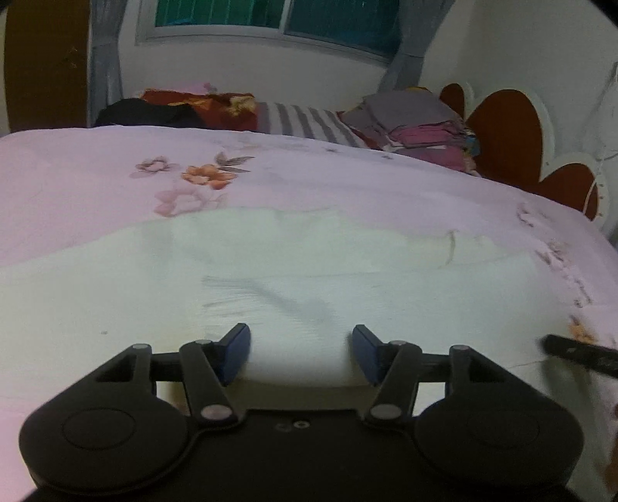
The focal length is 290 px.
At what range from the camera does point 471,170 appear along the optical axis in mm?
1235

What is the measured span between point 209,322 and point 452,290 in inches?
7.97

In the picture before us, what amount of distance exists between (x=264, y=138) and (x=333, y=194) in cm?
17.7

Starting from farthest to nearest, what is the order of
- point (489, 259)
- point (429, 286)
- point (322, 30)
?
point (322, 30)
point (489, 259)
point (429, 286)

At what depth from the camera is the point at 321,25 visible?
125.7 centimetres

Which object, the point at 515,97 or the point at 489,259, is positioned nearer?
the point at 489,259

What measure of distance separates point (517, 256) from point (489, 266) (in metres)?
0.092

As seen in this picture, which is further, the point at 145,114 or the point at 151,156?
the point at 145,114

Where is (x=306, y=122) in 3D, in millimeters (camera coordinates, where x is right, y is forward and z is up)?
(12, 1320, 709)

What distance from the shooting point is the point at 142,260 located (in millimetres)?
182

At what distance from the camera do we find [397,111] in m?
1.267

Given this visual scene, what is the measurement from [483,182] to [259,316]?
535 mm

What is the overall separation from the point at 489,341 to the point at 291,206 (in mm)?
215

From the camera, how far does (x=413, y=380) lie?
0.076 meters

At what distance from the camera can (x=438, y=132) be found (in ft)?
3.764

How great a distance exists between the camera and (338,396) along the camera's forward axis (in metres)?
0.147

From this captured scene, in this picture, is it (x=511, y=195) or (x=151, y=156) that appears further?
(x=511, y=195)

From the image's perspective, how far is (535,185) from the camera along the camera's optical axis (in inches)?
37.20

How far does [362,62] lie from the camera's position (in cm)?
142.9

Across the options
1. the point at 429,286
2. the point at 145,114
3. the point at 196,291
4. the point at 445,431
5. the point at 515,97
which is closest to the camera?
the point at 445,431

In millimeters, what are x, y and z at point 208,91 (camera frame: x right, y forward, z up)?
(-539, 1346, 974)

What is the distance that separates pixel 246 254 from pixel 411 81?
186.1 cm

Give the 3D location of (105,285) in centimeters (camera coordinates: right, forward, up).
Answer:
(-13.4, 16.0, -1.4)
